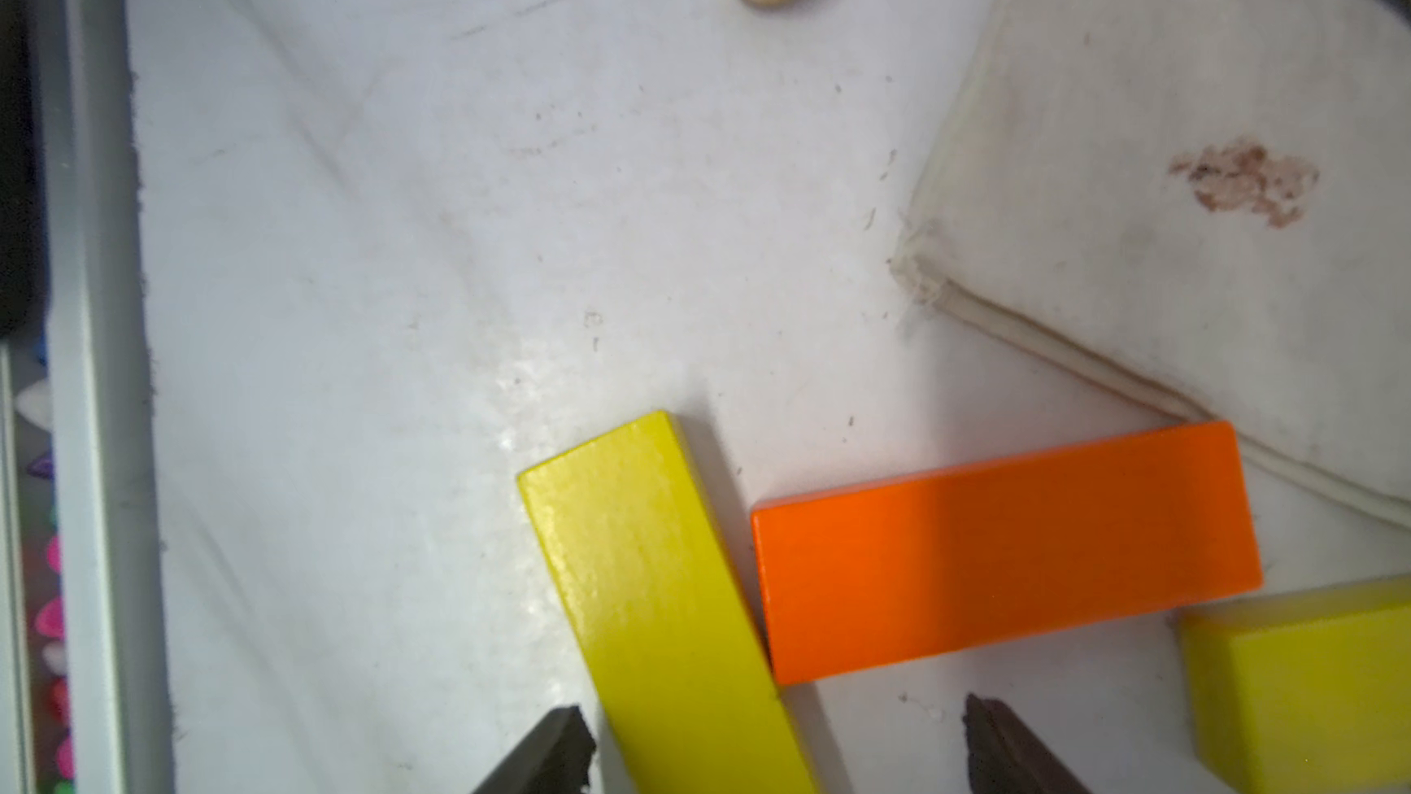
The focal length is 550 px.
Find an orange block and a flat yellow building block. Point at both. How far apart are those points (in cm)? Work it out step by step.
Orange block: at (1003, 547), depth: about 9.9 cm
Flat yellow building block: at (676, 647), depth: about 9.7 cm
Offset across the image: about 6.1 cm
Depth offset = 9.9 - 9.7 = 0.2 cm
Total distance = sqrt(offset across the image^2 + depth offset^2) = sqrt(6.1^2 + 0.2^2) = 6.1 cm
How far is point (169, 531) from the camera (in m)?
0.108
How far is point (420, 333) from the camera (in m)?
0.111
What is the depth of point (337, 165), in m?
0.112
